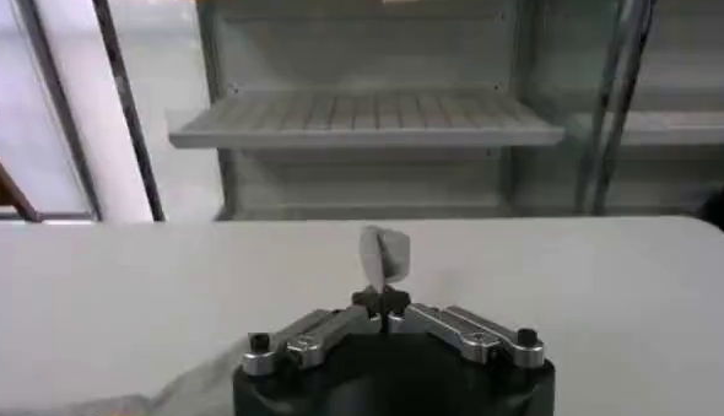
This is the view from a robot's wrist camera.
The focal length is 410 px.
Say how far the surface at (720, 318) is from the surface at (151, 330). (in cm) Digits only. 40.6
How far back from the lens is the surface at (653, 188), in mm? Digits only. 1308
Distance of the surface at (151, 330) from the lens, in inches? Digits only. 11.3
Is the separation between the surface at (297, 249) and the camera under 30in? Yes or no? yes
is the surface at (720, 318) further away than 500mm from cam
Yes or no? no
